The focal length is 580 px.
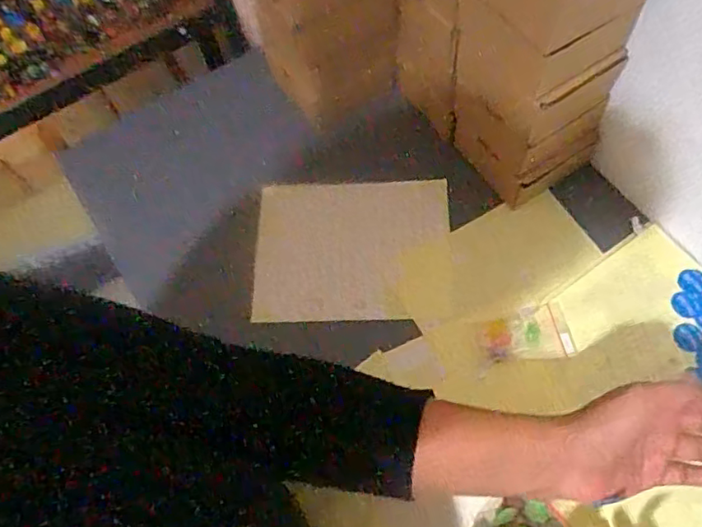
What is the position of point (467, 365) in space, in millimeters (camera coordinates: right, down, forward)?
(112, 97, 552)

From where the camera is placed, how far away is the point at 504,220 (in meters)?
0.608

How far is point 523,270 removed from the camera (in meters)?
0.583

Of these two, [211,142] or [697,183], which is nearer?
[697,183]

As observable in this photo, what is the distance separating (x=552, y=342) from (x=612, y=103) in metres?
0.235

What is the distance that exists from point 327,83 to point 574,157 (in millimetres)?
276

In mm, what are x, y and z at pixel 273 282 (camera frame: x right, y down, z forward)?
(-78, 19, 599)

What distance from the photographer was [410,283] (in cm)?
59.0

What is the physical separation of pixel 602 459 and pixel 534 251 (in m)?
0.262

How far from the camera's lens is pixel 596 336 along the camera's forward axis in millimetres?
545

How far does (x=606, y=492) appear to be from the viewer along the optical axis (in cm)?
37.3

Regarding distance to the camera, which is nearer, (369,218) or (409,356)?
(409,356)

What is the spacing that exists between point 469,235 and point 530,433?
267 mm

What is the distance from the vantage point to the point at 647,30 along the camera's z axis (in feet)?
1.554

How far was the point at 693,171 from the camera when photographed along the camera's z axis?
1.753ft

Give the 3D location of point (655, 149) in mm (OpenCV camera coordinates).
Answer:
(295, -110, 549)

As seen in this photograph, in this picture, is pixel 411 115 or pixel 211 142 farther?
pixel 211 142

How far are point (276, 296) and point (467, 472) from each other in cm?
27.8

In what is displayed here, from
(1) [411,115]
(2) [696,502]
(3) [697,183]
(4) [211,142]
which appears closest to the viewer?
(2) [696,502]

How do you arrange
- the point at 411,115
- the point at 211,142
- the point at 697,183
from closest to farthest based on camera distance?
the point at 697,183 → the point at 411,115 → the point at 211,142

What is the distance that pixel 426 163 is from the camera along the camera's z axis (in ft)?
2.175

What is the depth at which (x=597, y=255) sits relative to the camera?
22.76 inches
